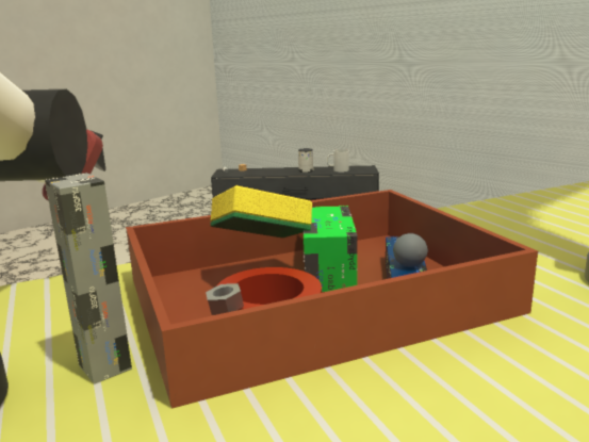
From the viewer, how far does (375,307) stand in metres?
0.515

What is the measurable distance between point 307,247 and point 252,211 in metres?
0.080

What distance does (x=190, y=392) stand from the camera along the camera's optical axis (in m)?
0.464

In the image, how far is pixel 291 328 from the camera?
0.485m

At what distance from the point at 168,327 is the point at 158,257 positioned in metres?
0.293

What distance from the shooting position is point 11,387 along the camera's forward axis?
1.643 ft

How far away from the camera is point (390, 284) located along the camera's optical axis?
0.514 m

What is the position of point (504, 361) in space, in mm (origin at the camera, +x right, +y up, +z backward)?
(201, -135, -511)

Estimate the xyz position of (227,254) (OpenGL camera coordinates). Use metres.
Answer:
(-0.094, -0.047, -0.760)

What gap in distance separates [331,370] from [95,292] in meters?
0.228

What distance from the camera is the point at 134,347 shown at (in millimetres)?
560

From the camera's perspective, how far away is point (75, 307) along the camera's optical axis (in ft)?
1.605

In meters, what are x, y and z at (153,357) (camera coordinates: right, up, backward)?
(-0.141, -0.137, -0.541)

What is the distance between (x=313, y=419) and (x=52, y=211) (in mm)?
287

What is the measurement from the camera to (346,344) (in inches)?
20.23

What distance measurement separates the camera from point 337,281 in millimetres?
659

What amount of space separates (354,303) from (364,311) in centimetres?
1.6

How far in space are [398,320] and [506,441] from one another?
0.152 meters
